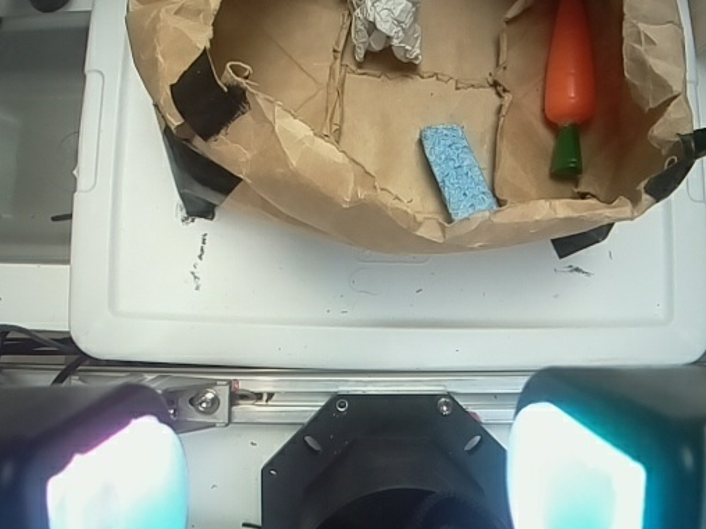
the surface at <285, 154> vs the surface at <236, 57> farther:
the surface at <236, 57>
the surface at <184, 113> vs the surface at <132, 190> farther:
the surface at <132, 190>
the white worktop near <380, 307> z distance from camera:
28.1 centimeters
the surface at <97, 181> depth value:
27.5 centimeters
